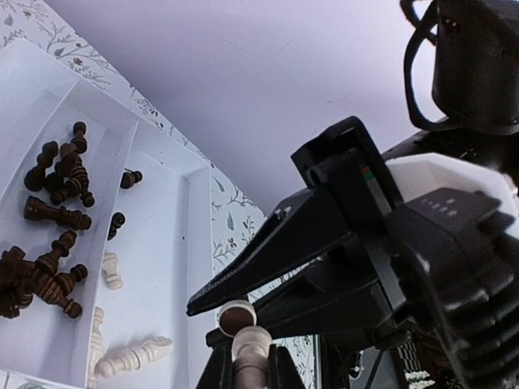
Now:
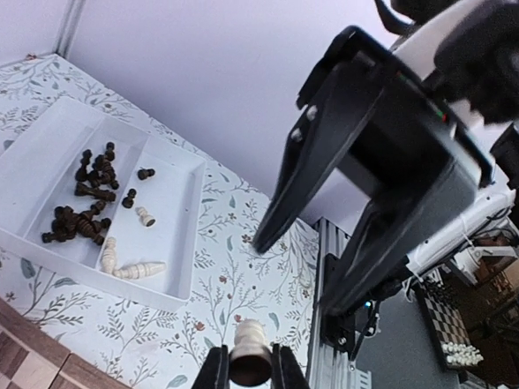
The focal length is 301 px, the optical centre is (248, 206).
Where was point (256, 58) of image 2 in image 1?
[289, 42]
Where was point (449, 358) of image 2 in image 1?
[410, 386]
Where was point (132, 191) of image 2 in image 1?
[119, 218]
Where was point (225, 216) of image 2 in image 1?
[225, 244]
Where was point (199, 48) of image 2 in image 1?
[217, 9]
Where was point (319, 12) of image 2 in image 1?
[381, 12]
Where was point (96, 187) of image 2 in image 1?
[60, 204]
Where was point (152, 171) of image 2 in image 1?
[138, 175]
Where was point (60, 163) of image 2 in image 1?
[1, 154]
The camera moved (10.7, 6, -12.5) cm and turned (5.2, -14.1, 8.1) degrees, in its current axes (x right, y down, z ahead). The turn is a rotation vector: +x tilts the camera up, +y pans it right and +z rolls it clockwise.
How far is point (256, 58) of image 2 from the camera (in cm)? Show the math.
Match in image 1: (289, 42)
Lens distortion: too large to triangulate
Depth ≈ 50.7 cm
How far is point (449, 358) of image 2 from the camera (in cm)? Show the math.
Match in image 1: (410, 386)
Lens distortion: too large to triangulate
Depth ≈ 53.7 cm
